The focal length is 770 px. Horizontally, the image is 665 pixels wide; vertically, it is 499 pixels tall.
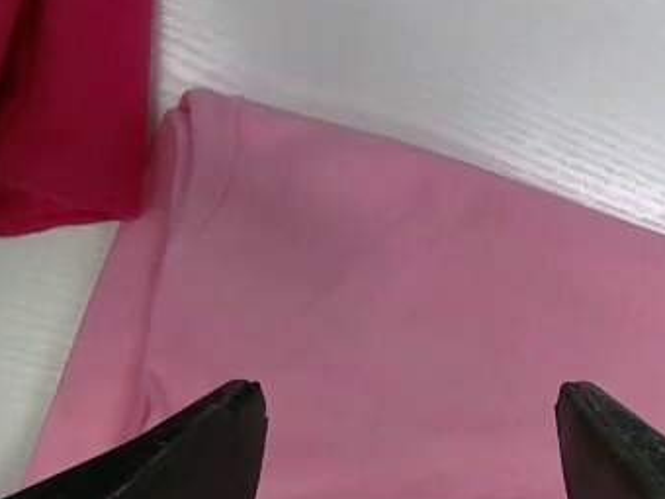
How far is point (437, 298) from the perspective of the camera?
0.749 ft

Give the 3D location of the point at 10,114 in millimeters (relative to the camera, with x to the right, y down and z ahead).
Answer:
(-74, -31, 191)

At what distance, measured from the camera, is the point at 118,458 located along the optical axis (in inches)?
4.16

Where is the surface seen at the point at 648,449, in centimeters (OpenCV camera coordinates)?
(4.3, 2.7, 9.7)

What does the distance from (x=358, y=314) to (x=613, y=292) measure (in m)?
0.080

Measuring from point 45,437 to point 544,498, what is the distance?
15.8cm

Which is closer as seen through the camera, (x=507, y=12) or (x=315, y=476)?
(x=507, y=12)

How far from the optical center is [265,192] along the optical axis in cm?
21.8

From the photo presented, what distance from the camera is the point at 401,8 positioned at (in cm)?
20.9

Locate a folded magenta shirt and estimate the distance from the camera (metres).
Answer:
(0, 26), 0.181 metres

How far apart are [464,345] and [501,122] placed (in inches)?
2.67

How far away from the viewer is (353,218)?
0.728 ft

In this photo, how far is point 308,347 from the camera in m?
0.230

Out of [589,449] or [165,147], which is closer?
[589,449]

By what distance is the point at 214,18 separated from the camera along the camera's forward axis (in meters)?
0.207

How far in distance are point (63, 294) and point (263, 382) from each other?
60 mm

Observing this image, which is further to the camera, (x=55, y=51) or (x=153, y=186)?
(x=153, y=186)

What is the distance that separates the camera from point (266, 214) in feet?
0.720
